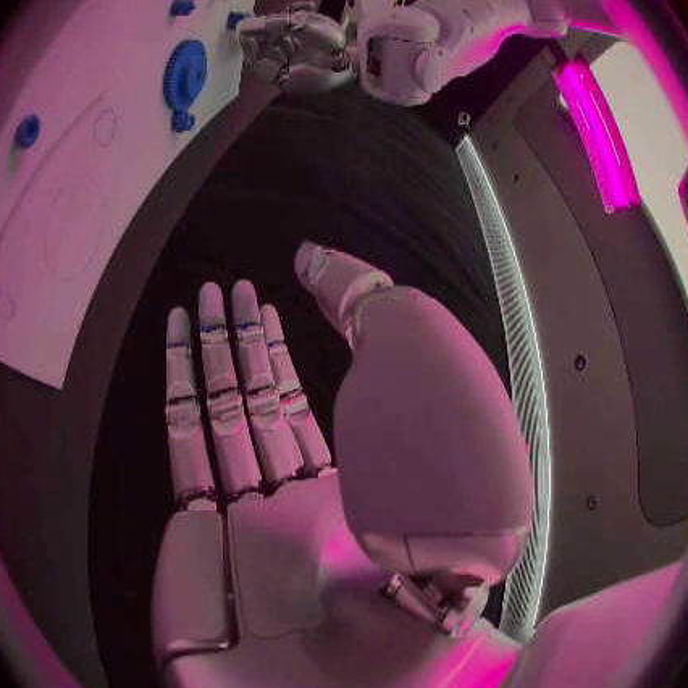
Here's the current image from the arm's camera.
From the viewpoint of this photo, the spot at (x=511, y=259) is 1.240 m away.
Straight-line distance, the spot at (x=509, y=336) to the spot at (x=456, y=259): 0.556 m.
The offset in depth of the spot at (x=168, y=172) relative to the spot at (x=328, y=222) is -0.492 m.
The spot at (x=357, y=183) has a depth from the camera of 0.809 m.
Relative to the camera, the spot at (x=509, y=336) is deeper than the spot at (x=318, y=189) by 0.450 m.
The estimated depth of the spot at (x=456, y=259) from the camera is 1.036 m.
